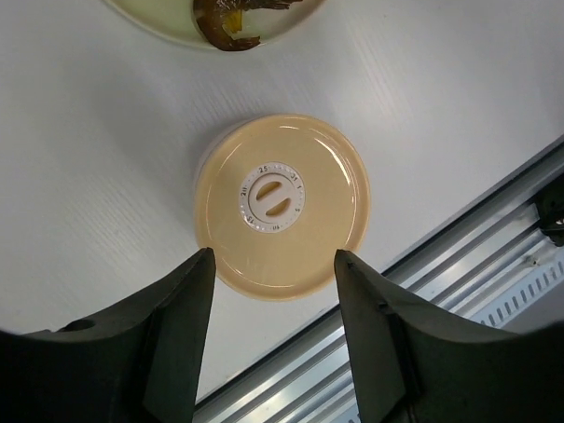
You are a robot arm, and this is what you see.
**Point <502, 212> vs point <467, 6>, which is nearer the lens?**
Point <467, 6>.

**Which is further off, point <555, 219> or point <274, 20>?**
Point <555, 219>.

**What is the direct line distance between point <491, 239> and point <311, 346>?**
~21.3cm.

**Point <311, 346> — depth?**
~33.8cm.

**what depth is point <491, 239> at**
~36.9cm.

**So how far away from us is point <392, 277> in this picture?**
~34.7cm.

